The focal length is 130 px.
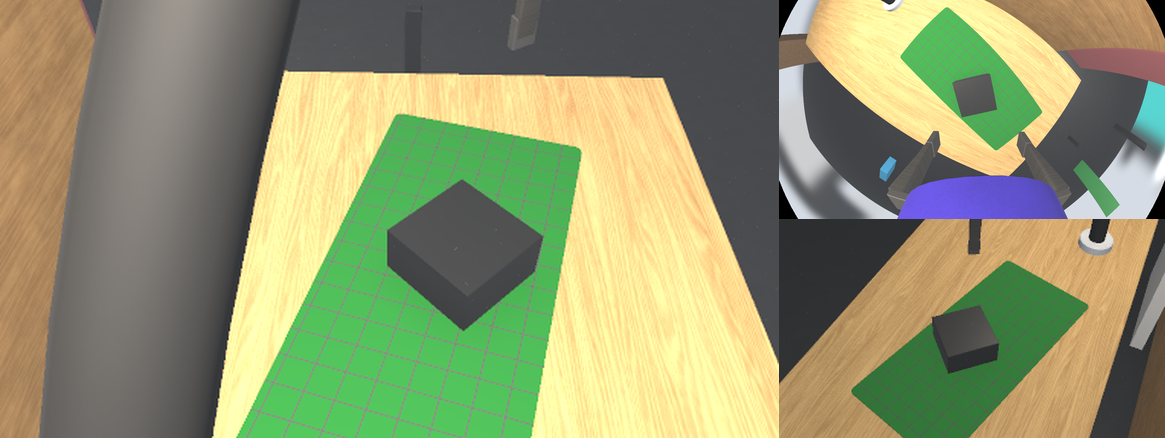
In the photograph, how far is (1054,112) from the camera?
446 millimetres

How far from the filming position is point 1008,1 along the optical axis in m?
0.51

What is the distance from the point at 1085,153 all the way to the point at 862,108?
384.4cm

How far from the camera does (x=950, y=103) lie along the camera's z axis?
439 millimetres

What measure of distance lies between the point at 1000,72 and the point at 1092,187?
250.9 centimetres

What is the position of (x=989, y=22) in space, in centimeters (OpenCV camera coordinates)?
(5.8, -28.7, 35.0)

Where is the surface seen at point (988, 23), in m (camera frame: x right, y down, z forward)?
(0.055, -0.283, 0.351)

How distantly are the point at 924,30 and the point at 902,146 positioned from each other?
5.452 feet

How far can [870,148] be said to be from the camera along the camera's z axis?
5.334 feet

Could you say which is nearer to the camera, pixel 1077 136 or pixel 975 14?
pixel 975 14

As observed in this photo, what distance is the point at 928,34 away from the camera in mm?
361

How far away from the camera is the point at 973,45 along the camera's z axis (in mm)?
376

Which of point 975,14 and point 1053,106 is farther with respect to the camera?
point 1053,106

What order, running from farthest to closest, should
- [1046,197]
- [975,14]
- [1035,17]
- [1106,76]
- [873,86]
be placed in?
[1106,76] > [1035,17] > [873,86] > [975,14] > [1046,197]

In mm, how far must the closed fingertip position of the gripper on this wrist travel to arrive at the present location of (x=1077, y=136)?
2171

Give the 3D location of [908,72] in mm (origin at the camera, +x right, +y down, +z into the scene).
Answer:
(-227, -134, 405)

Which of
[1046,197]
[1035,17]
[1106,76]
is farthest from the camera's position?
[1106,76]

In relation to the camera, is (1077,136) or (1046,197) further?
(1077,136)

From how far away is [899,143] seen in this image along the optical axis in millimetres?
1556

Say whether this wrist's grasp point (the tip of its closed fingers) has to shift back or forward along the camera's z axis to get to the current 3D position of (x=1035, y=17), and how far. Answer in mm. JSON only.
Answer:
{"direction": "forward", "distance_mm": 371}

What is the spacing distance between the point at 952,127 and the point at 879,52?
0.42 metres

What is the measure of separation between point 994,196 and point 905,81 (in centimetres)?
47.7

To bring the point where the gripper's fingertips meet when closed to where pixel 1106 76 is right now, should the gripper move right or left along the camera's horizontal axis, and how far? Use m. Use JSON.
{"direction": "right", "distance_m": 2.138}

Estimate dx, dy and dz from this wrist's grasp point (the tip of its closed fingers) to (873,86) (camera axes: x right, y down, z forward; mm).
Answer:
(-424, -131, 282)

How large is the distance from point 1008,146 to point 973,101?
258mm

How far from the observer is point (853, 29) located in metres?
0.33

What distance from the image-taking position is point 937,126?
0.47 meters
